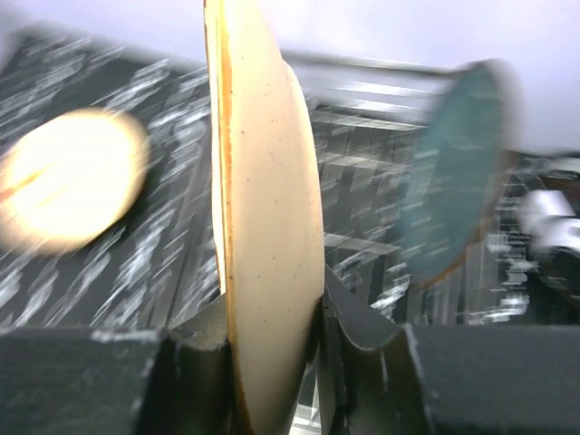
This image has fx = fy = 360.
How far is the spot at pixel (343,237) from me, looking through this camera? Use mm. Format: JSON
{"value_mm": 450}

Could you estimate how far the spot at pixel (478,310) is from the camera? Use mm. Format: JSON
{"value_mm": 90}

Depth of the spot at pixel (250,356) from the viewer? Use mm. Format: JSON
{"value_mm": 76}

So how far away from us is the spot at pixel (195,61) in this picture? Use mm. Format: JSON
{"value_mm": 510}

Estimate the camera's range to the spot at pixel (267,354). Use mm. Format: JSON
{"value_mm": 82}

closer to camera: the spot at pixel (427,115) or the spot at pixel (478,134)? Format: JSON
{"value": "spot at pixel (478,134)"}

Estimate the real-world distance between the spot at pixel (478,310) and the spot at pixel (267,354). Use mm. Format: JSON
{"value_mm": 54}

